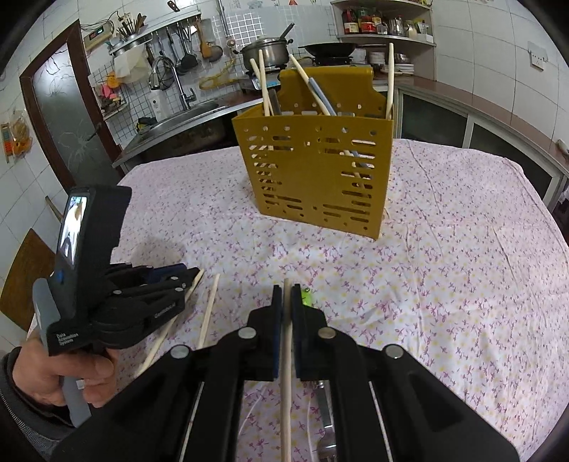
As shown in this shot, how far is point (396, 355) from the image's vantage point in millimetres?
62

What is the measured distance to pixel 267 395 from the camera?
137 mm

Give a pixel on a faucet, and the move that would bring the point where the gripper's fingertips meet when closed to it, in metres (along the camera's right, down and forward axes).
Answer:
(155,80), offset (-0.638, -0.791, 0.604)

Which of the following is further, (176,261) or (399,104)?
(399,104)

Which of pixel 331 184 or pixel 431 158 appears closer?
pixel 331 184

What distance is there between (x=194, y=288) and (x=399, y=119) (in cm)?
139.6

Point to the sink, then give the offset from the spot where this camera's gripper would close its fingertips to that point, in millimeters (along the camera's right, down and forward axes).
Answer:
(185, 116), offset (-513, -640, 792)

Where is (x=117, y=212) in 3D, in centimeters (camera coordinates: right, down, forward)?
(-10.6, -1.3, 10.8)

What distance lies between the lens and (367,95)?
0.185m

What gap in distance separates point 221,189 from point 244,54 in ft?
3.242

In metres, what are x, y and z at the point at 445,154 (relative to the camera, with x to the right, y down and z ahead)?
(0.307, -0.153, 0.317)

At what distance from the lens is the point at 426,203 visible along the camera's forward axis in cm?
24.3

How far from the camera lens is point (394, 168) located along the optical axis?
1.000 feet

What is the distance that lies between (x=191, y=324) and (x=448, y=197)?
355 mm

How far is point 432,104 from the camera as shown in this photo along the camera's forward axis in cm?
80.3

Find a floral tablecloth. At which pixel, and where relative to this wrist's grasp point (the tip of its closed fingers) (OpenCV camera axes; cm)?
[445, 267], offset (16.4, -0.2, 5.1)

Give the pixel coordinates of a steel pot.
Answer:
[265, 52]

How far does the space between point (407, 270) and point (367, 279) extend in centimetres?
4.3

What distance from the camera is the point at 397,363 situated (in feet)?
0.191

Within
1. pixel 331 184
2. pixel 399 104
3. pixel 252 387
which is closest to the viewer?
pixel 252 387

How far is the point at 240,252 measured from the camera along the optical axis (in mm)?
243
